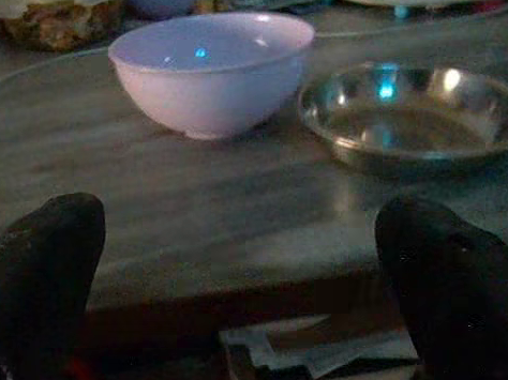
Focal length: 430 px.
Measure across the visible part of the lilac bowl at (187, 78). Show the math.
Actual size: about 11.3 cm
Edge pixels: (122, 86), (304, 66)
Size in the image = sqrt((304 - 122)^2 + (86 - 66)^2) = 183 px
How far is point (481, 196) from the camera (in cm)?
23.1
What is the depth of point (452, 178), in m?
0.237
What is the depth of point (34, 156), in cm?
30.2
